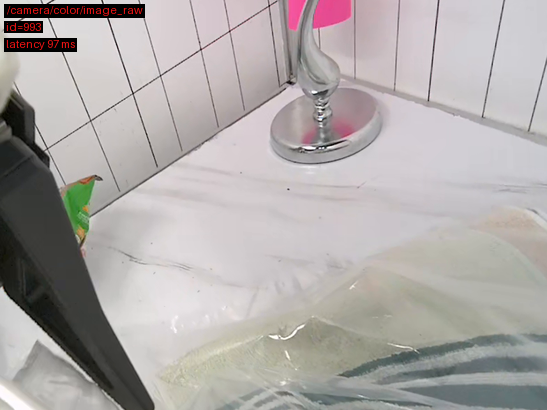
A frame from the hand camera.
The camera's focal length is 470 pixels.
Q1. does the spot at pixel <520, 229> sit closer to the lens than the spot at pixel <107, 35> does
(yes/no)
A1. Yes.

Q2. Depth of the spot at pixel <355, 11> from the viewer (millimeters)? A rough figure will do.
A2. Estimated at 822 mm.

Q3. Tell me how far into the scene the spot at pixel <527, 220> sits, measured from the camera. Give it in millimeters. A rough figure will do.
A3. Depth: 594 mm.

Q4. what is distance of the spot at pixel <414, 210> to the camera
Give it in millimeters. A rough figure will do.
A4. It's about 627 mm away.

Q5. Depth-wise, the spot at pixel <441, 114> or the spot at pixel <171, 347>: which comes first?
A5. That's the spot at pixel <171, 347>.

